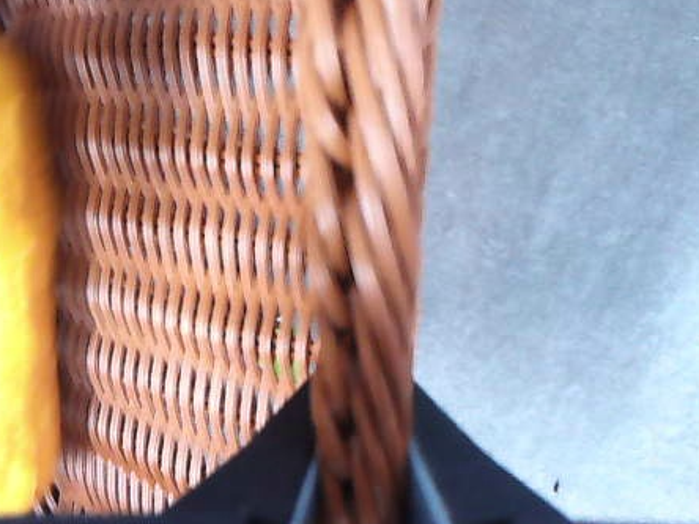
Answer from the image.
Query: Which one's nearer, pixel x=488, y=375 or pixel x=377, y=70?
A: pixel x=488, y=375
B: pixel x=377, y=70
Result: B
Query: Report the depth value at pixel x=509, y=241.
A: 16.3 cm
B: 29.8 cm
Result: B
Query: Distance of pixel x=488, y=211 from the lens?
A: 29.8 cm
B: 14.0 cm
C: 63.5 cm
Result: A
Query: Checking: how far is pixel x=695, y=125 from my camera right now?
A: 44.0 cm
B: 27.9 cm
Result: B
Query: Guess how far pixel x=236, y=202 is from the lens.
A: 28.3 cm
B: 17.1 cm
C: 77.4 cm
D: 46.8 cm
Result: B
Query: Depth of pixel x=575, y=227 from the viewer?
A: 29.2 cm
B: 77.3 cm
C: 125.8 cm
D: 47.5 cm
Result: A
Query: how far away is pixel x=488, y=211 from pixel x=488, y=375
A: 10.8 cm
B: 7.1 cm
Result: B
